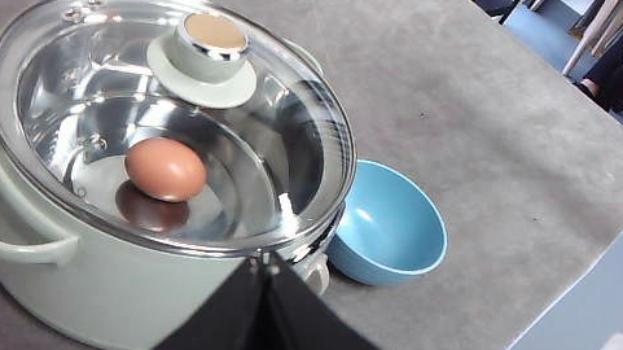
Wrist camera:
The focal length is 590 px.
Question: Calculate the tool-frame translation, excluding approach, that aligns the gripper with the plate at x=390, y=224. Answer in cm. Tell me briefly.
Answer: It's 11.6 centimeters right and 18.0 centimeters down.

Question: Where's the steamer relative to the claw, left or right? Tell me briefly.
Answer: Easy: left.

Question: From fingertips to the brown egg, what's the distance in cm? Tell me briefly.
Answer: Close to 27.9 centimeters.

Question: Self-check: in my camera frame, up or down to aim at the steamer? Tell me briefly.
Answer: Down, as the camera sees it.

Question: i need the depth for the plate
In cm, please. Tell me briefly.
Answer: I'd estimate 53.9 centimeters.

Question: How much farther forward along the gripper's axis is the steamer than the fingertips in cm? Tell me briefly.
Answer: 15.8 centimeters more.

